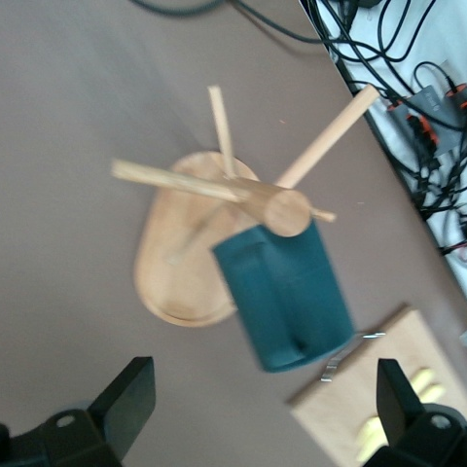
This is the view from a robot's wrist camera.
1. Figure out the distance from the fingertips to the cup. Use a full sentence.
The distance from the fingertips to the cup is 0.076 m.
